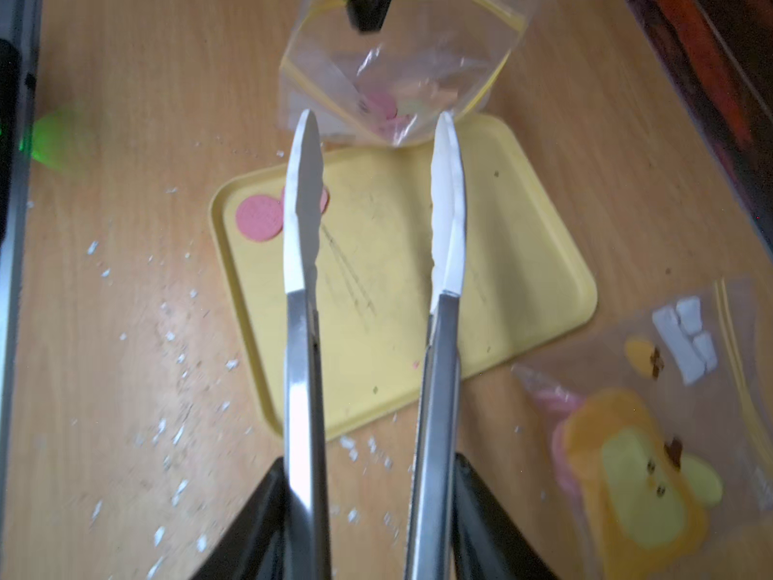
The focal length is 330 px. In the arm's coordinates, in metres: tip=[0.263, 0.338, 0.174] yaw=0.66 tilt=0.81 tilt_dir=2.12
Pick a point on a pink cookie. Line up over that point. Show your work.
Pink cookie: at (260, 218)
Where the gripper would land: (337, 433)
Gap right in the image ≈ -0.074 m
Gap up in the image ≈ 0.165 m
Image right, in the arm's axes = (cos(yaw), sin(yaw)) = (cos(0.66), sin(0.66)) = (0.790, 0.613)
Image up, in the arm's axes = (-sin(yaw), cos(yaw)) = (-0.613, 0.790)
Move = gap right × image right + gap up × image up = -0.074 × (0.790, 0.613) + 0.165 × (-0.613, 0.790) = (-0.160, 0.085) m
New position = tip + move = (0.263, 0.338) + (-0.160, 0.085) = (0.103, 0.423) m
Distance to move = √((-0.160)² + 0.085²) = 0.181 m
Lined up before moving (within 0.02 m)? 0.181 ≥ 0.02, so no
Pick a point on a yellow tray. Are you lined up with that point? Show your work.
Yellow tray: at (531, 291)
Where the gripper would land: (337, 433)
Gap right in the image ≈ 0.174 m
Gap up in the image ≈ 0.115 m
Image right, in the arm's axes = (cos(yaw), sin(yaw)) = (cos(0.66), sin(0.66)) = (0.790, 0.613)
Image up, in the arm's axes = (-sin(yaw), cos(yaw)) = (-0.613, 0.790)
Move = gap right × image right + gap up × image up = 0.174 × (0.790, 0.613) + 0.115 × (-0.613, 0.790) = (0.067, 0.198) m
New position = tip + move = (0.263, 0.338) + (0.067, 0.198) = (0.330, 0.536) m
Distance to move = √(0.067² + 0.198²) = 0.209 m
Lined up (within 0.02 m)? 0.209 ≥ 0.02, so no
